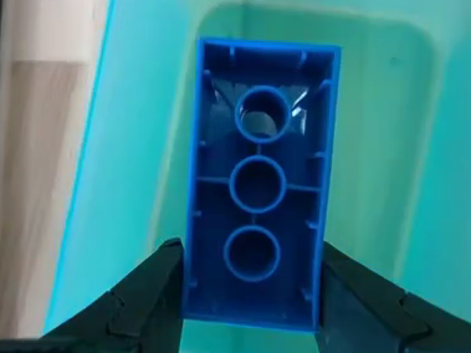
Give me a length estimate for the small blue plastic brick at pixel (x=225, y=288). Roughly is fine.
about 6 cm
